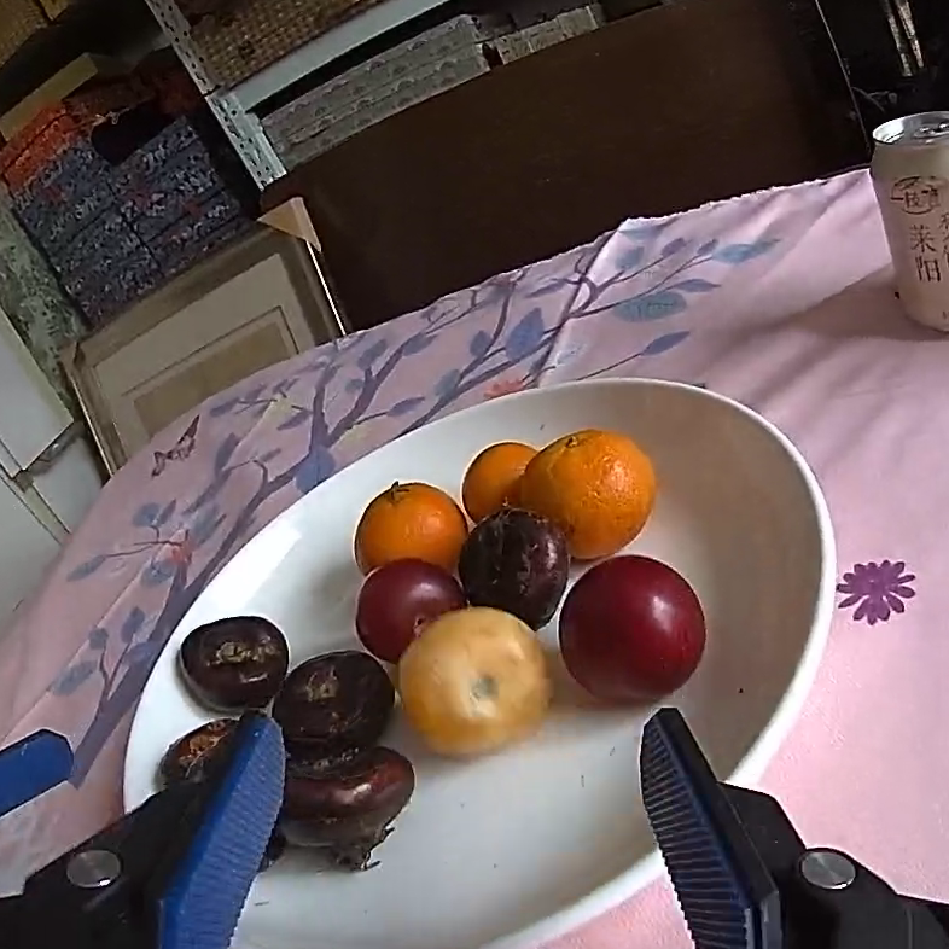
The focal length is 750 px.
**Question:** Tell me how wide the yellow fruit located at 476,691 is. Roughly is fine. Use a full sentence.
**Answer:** The real-world width of the yellow fruit located at 476,691 is close to 4 cm.

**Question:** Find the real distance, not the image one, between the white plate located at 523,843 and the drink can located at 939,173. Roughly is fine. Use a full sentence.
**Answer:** distance from the white plate located at 523,843 to the drink can located at 939,173 is roughly 29 cm

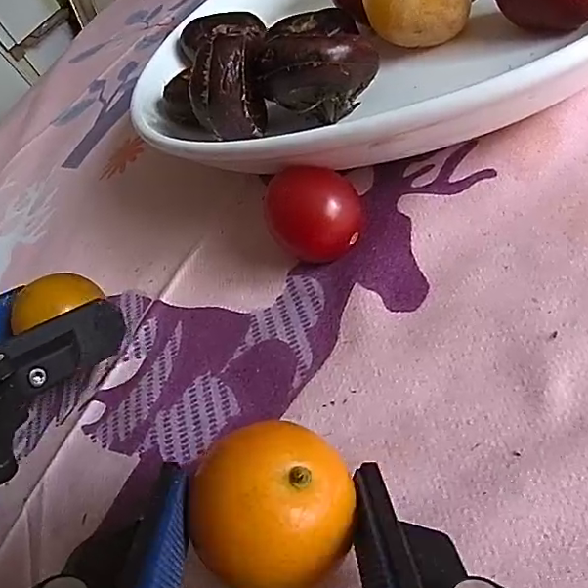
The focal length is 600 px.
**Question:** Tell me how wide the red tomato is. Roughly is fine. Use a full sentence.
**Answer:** The real-world width of the red tomato is close to 3 cm.

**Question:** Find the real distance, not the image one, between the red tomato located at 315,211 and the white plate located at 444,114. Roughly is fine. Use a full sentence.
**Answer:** distance from the red tomato located at 315,211 to the white plate located at 444,114 is roughly 5 cm

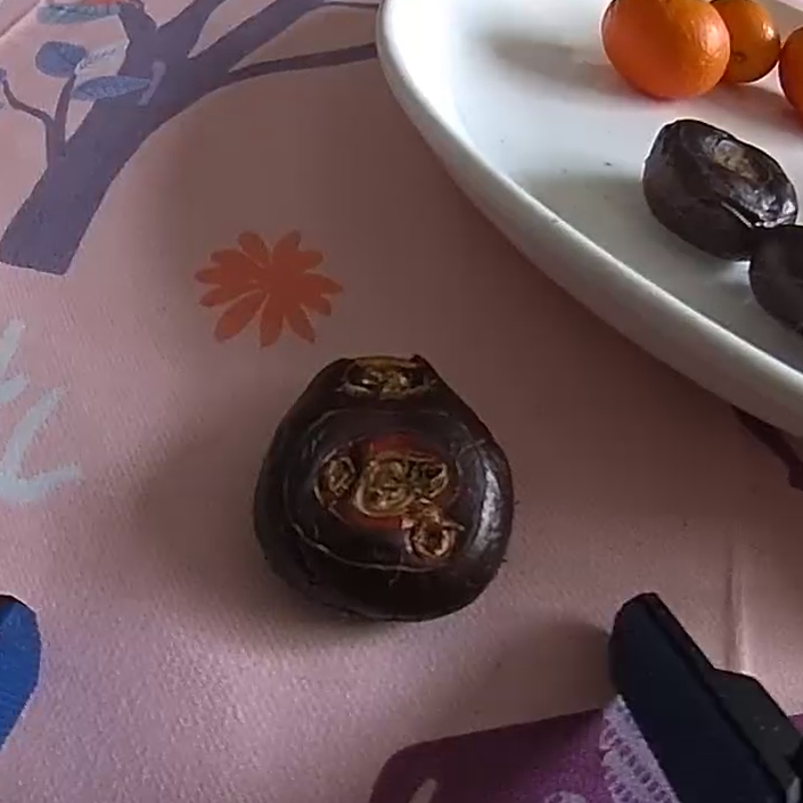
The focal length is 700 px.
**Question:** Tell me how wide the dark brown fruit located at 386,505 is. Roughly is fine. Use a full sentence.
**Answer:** The real-world width of the dark brown fruit located at 386,505 is close to 4 cm.

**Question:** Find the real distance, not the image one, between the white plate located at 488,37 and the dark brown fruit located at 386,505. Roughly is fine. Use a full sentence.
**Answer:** distance from the white plate located at 488,37 to the dark brown fruit located at 386,505 is roughly 18 cm

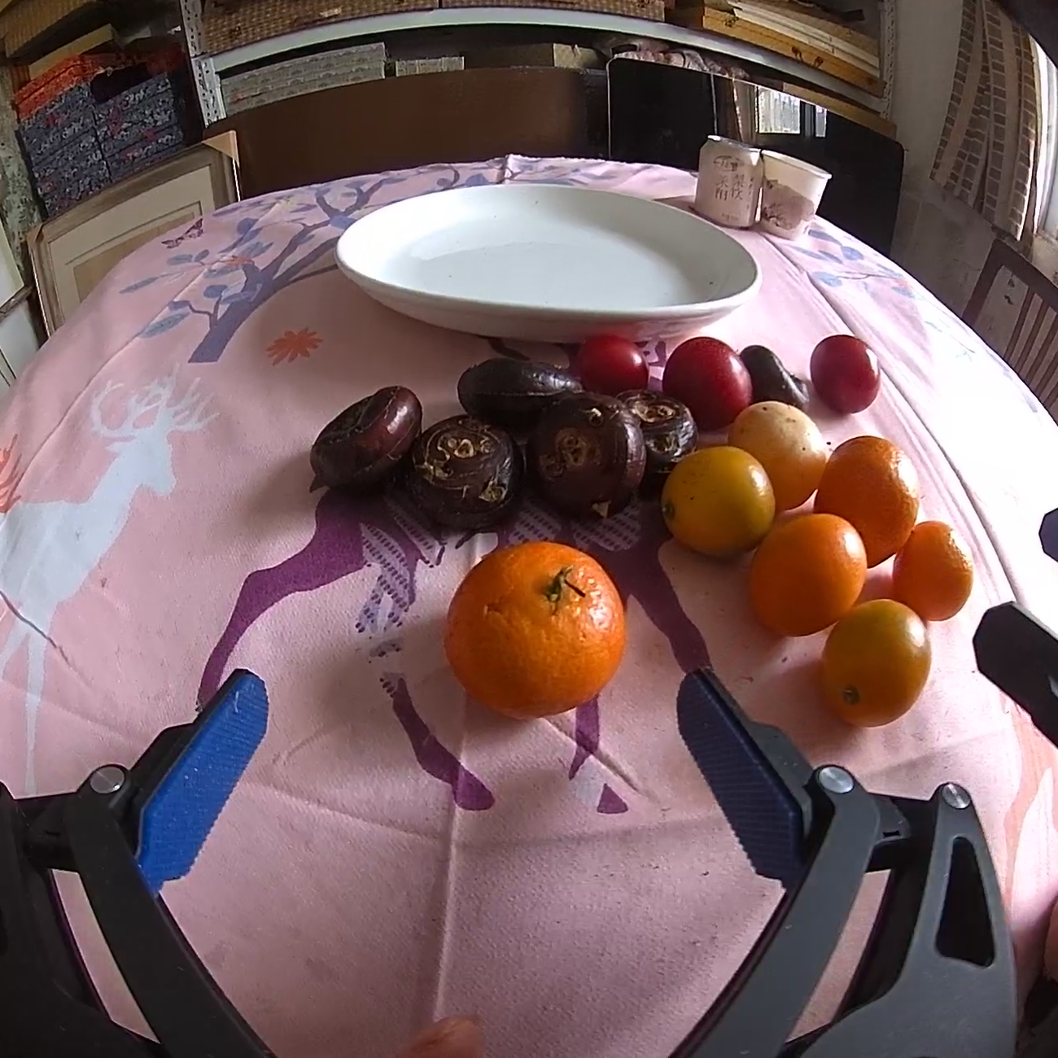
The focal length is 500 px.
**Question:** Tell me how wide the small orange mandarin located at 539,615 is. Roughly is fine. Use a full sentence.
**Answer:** The real-world width of the small orange mandarin located at 539,615 is close to 4 cm.

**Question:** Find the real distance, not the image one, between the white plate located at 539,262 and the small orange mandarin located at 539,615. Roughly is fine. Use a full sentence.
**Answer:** distance from the white plate located at 539,262 to the small orange mandarin located at 539,615 is roughly 26 cm

